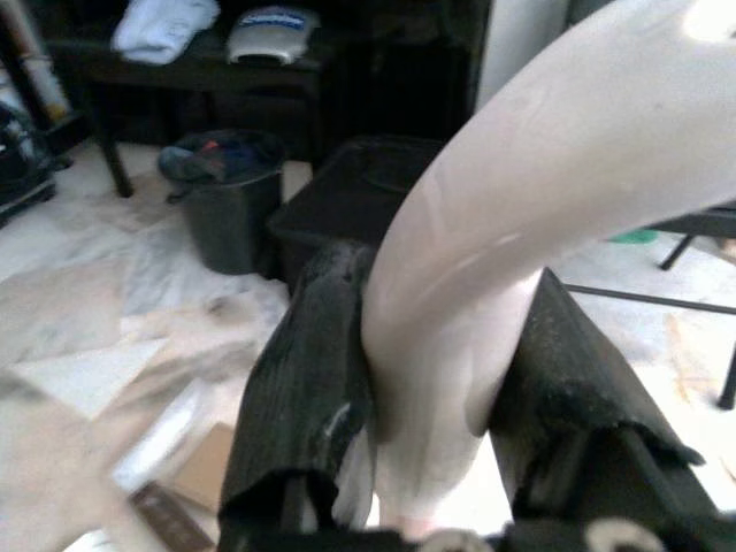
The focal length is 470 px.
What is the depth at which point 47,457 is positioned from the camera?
0.781 m

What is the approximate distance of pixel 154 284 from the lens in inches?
41.76

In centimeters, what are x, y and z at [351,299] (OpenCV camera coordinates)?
(-0.3, 0.5, 6.6)

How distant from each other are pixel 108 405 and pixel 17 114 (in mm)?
844

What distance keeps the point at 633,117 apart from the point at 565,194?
0.045ft

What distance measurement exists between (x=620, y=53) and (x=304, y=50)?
1007 millimetres

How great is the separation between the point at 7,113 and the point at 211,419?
95.9 cm

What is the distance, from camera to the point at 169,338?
94.7 centimetres

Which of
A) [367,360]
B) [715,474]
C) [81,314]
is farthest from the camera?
[81,314]

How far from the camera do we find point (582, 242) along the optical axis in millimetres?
80

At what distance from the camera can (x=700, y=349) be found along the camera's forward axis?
3.177 ft

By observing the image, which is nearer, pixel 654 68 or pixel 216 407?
pixel 654 68

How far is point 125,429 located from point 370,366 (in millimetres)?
907

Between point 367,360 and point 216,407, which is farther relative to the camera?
point 216,407

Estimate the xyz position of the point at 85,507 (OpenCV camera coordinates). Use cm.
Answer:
(-44.8, 38.0, 72.3)

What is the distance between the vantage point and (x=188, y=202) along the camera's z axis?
3.105 feet

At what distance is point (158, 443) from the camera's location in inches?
29.85

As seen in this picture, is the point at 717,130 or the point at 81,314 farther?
the point at 81,314

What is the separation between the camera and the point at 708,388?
901 millimetres

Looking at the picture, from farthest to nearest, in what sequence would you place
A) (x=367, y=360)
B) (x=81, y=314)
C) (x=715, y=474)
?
(x=81, y=314)
(x=715, y=474)
(x=367, y=360)

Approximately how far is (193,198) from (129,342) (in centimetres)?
32.3

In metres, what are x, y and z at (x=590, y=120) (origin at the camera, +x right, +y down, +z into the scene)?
(0.033, -0.022, 0.068)

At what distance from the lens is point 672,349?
968mm
